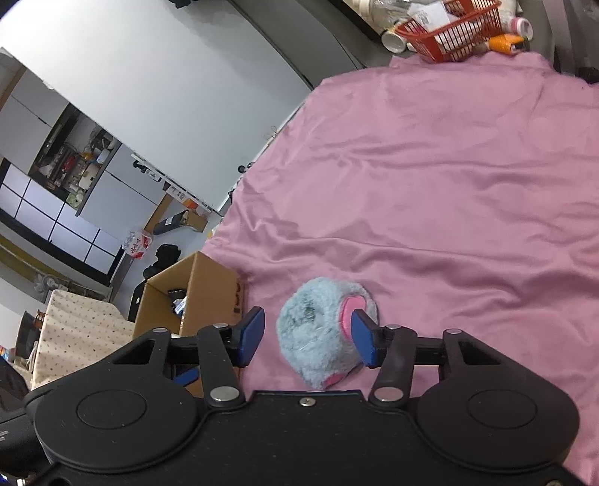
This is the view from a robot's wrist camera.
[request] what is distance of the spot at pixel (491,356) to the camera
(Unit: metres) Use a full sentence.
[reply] Looking through the camera, the spot at pixel (491,356) is about 0.067 m away.
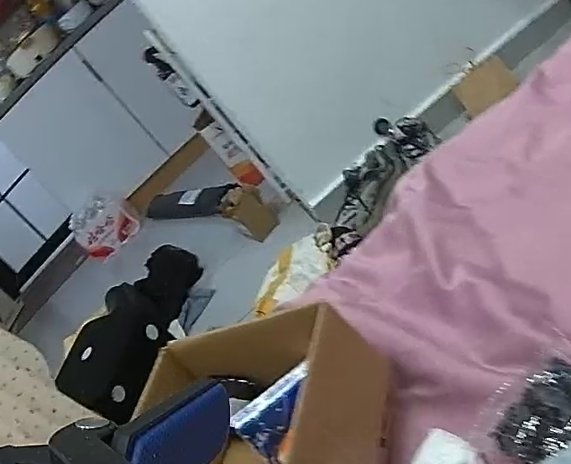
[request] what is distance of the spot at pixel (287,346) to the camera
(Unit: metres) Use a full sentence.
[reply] Looking through the camera, the spot at pixel (287,346) is about 0.399 m away.
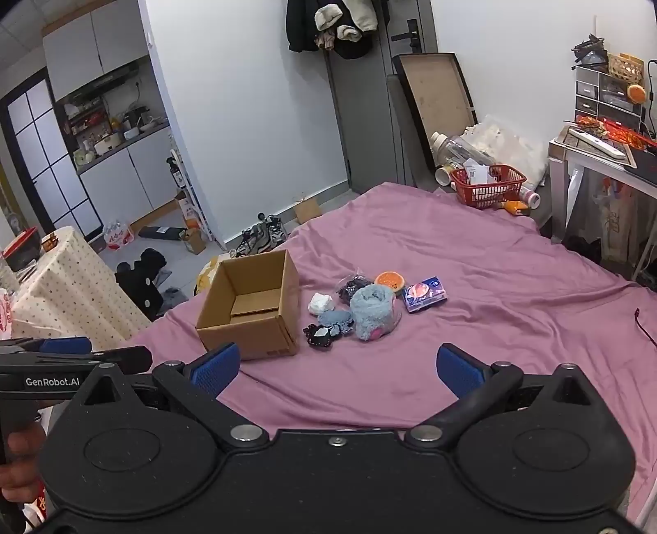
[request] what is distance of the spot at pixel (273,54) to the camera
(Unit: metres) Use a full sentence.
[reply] Looking through the camera, the spot at pixel (273,54) is about 1.229 m away.
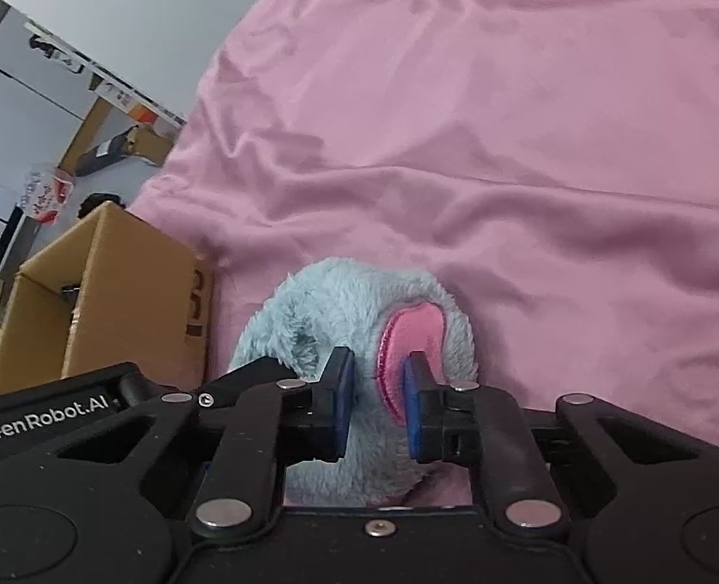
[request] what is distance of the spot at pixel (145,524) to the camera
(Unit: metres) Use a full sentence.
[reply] Looking through the camera, the spot at pixel (145,524) is about 0.054 m away.
